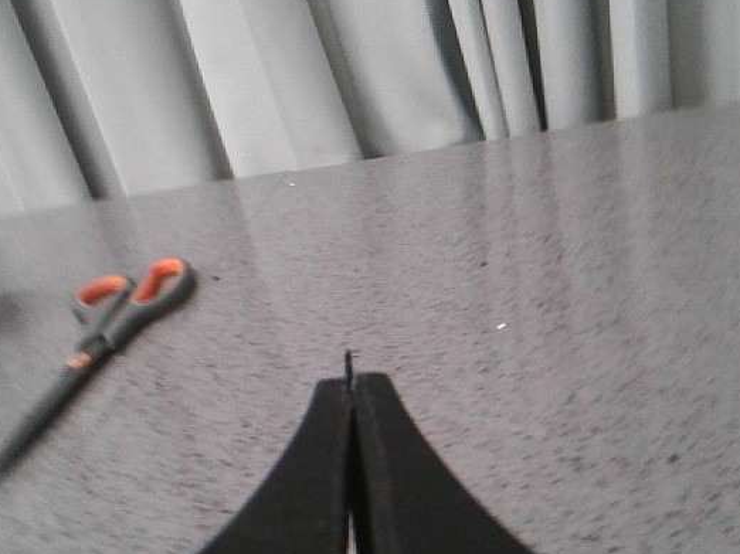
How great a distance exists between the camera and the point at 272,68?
623 mm

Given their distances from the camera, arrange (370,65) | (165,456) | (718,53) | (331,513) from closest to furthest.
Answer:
(331,513), (165,456), (718,53), (370,65)

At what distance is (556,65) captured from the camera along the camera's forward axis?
0.59 m

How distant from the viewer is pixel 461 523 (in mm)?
73

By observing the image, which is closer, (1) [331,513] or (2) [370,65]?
(1) [331,513]

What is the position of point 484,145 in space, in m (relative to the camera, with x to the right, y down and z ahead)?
(0.099, -0.114, 0.599)

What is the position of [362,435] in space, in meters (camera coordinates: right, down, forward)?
(-0.001, 0.021, 0.092)

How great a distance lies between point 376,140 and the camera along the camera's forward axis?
679 millimetres

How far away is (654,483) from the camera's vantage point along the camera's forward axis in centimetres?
22.3

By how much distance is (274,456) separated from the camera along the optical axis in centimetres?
27.5

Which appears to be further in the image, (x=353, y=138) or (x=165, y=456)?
(x=353, y=138)

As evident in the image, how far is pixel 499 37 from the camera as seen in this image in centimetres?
59.3

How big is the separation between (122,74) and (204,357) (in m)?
0.41

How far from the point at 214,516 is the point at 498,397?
4.53 inches

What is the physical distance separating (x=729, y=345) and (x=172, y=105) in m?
0.55

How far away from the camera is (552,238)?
399 millimetres

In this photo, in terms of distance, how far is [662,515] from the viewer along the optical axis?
212 millimetres

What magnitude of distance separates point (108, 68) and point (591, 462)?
58.4 centimetres

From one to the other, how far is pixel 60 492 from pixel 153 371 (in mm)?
83

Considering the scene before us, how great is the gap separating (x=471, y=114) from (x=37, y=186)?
44.6 centimetres

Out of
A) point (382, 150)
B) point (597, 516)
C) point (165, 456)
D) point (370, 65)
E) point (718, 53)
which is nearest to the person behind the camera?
point (597, 516)

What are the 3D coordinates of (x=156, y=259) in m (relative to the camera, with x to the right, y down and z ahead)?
(-0.158, -0.013, 0.512)

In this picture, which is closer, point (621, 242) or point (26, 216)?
point (621, 242)
